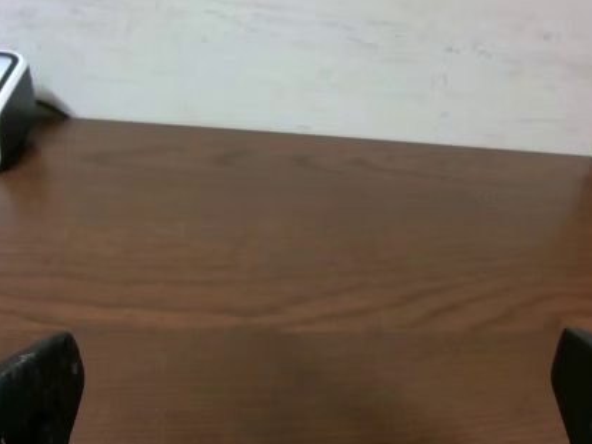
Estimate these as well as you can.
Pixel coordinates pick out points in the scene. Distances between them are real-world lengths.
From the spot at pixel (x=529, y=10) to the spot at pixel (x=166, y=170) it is 47.1 cm.
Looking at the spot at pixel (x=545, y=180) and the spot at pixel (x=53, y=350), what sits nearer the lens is the spot at pixel (x=53, y=350).
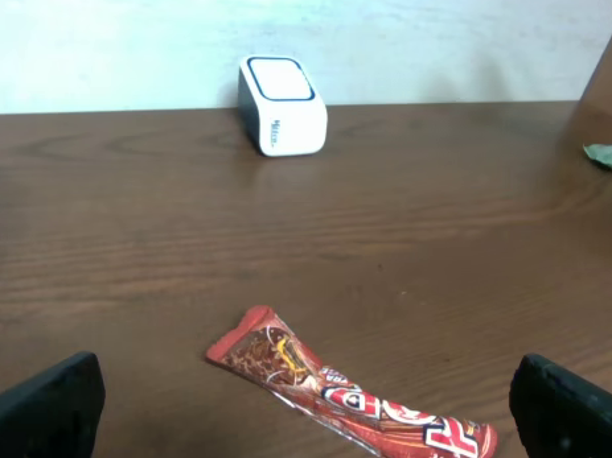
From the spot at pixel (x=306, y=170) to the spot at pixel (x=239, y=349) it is 28.1 cm.
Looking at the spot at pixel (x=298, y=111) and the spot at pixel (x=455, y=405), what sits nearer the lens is the spot at pixel (x=455, y=405).
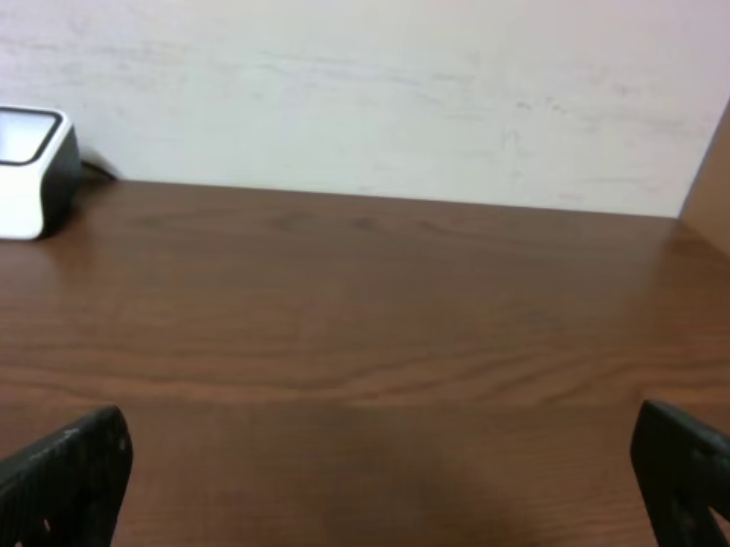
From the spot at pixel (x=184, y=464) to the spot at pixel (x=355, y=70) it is 43.0 cm.
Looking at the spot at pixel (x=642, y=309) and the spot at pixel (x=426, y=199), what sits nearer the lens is the spot at pixel (x=642, y=309).
